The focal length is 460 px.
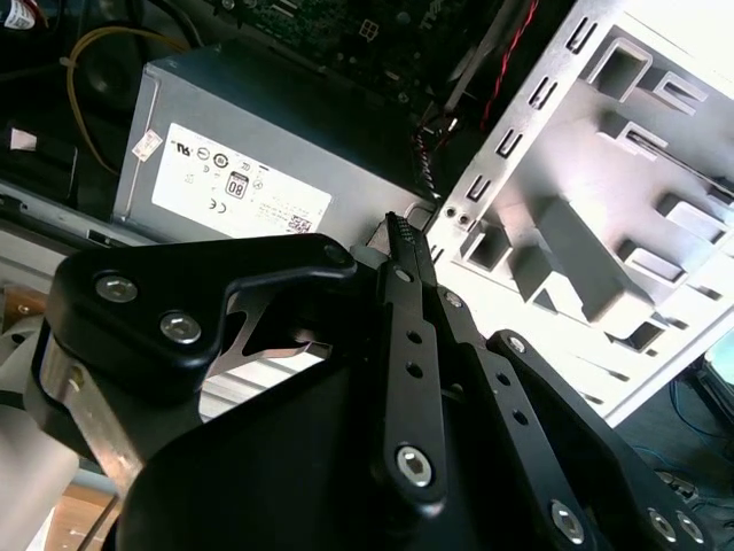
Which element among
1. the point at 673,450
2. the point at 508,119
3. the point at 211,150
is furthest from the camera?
the point at 673,450

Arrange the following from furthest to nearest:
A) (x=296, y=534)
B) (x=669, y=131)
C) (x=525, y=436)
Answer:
(x=669, y=131)
(x=525, y=436)
(x=296, y=534)

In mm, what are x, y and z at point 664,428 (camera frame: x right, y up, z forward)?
(1087, -570, 1634)

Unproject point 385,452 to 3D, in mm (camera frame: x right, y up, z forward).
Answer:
(3, -25, 64)

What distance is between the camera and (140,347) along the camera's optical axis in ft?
0.228

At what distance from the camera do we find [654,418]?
1.599m

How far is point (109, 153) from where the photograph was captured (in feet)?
1.037

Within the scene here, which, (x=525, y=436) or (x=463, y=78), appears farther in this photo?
(x=463, y=78)

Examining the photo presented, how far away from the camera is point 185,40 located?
30.9cm

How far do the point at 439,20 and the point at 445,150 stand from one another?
0.096 m

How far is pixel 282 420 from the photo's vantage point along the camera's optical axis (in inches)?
2.84

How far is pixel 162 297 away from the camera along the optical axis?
3.13 inches

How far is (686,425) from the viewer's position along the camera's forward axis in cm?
161.8

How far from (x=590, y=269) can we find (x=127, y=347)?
283mm

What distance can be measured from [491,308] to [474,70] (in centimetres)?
29.1

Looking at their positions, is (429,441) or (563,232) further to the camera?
(563,232)

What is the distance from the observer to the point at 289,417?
0.073 metres

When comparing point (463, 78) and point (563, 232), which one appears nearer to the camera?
point (463, 78)

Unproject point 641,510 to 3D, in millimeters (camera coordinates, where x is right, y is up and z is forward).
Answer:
(47, -41, 77)

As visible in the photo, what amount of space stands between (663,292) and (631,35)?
0.229 meters

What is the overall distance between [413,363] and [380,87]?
0.276 meters

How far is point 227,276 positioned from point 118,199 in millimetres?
158

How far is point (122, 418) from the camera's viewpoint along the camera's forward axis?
0.068 metres
